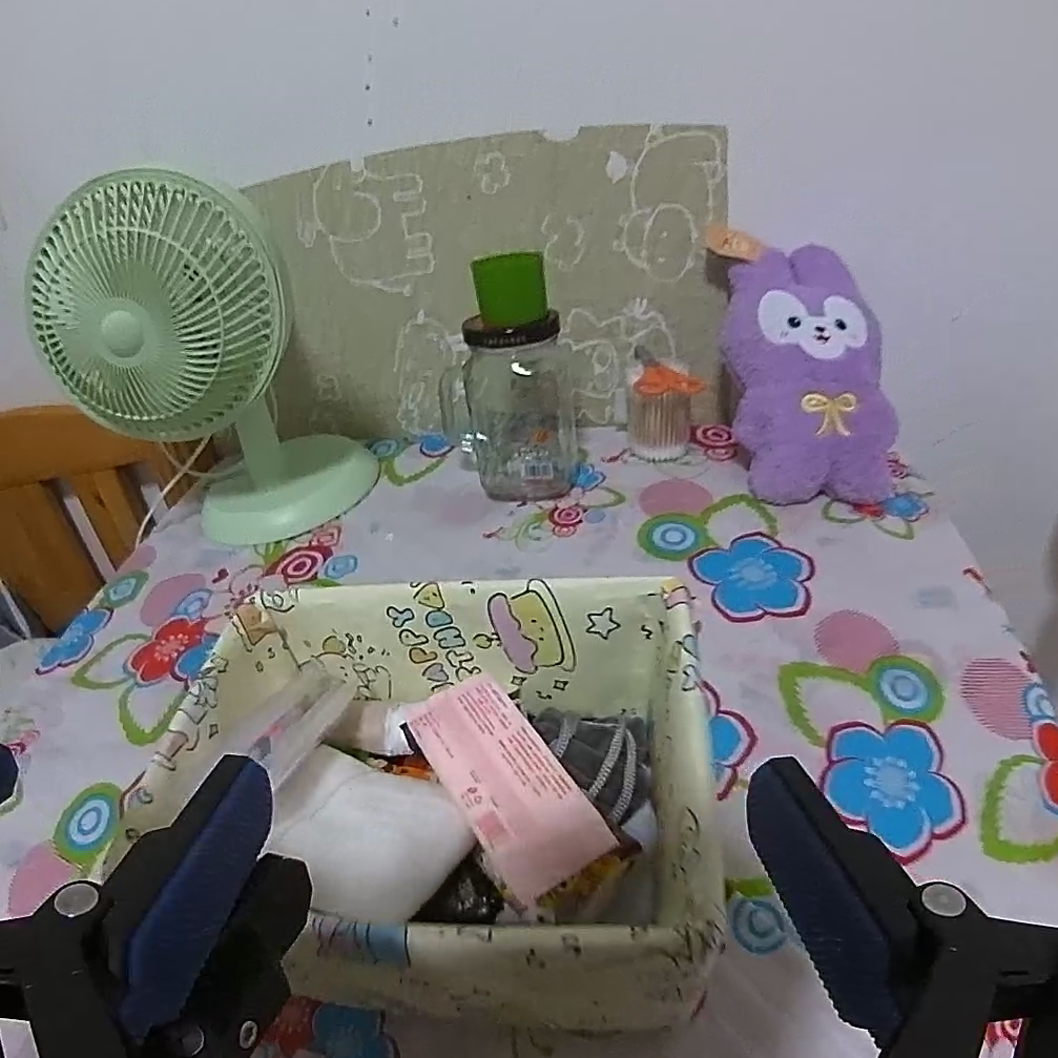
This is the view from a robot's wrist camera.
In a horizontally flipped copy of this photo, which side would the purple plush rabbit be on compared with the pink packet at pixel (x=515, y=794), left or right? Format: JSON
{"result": "left"}
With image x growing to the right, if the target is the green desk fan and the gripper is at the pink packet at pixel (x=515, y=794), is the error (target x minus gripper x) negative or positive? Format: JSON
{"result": "negative"}
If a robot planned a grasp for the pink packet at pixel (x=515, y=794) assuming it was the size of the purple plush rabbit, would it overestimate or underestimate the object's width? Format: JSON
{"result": "overestimate"}
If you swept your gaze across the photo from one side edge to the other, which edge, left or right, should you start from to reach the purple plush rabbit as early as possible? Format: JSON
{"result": "right"}
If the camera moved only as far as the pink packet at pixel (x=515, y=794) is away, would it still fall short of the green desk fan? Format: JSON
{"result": "yes"}
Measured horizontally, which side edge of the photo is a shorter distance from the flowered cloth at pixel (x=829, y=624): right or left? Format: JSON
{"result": "right"}
